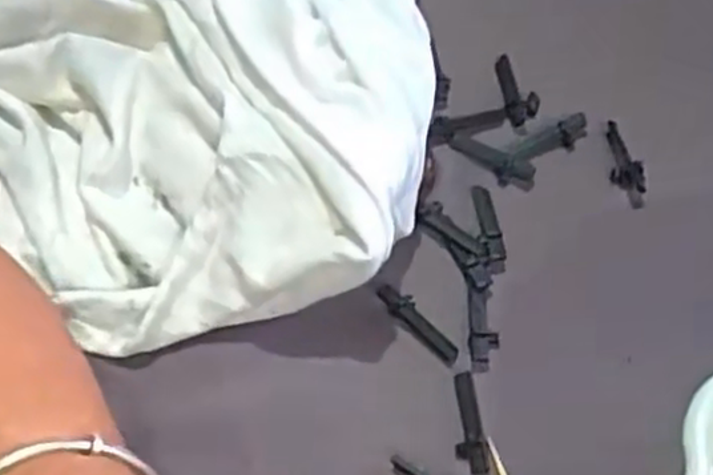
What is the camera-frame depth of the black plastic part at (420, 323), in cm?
31.1
